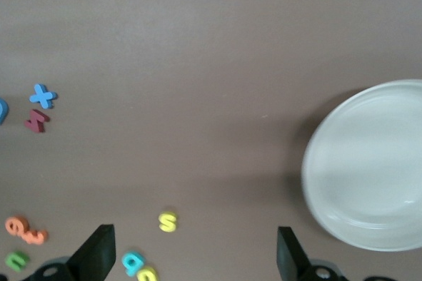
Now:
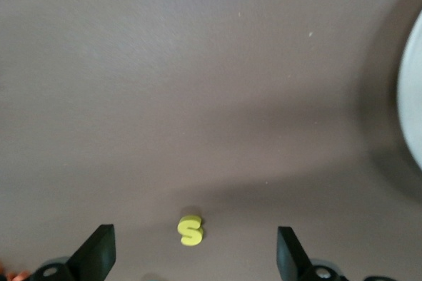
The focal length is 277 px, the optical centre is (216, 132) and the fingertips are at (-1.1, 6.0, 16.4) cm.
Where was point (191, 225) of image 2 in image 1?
[169, 218]
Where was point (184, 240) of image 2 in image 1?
[162, 227]
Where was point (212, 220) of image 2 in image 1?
[185, 216]
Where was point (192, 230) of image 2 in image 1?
[169, 221]
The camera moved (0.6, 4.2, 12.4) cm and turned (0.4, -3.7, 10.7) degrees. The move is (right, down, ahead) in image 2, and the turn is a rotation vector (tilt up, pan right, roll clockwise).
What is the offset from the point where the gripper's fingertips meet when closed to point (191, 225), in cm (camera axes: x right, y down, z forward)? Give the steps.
Same point in image 1: (169, 218)
Lens distortion: small, but the parallax is too slight for a reliable depth
Depth by eye ≈ 23.5 cm
Right of the camera = (x - centre x) · depth / focal length = (191 - 216) · 23.5 / 277 = -2.1 cm
Down from the camera = (y - centre y) · depth / focal length = (225 - 132) · 23.5 / 277 = 7.9 cm
Offset = (right, down, depth) - fingertips = (-2.1, 7.9, 23.5) - (-1.1, 6.0, 16.4) = (-1.0, 1.9, 7.1) cm
Between the fingers? no
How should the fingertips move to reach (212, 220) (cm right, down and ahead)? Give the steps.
Same point in image 1: (185, 216)
Lens distortion: small
Without the rotation = (185, 216) rotated by (-0.4, 3.7, -10.7) degrees = (219, 220)
Disparity in x = 219 - 212 = 7 px, too small to triangulate
Depth by eye ≈ 23.9 cm
Right of the camera = (x - centre x) · depth / focal length = (212 - 216) · 23.9 / 277 = -0.3 cm
Down from the camera = (y - centre y) · depth / focal length = (220 - 132) · 23.9 / 277 = 7.6 cm
Offset = (right, down, depth) - fingertips = (-0.3, 7.6, 23.9) - (-1.1, 6.0, 16.4) = (0.8, 1.6, 7.5) cm
Between the fingers? no
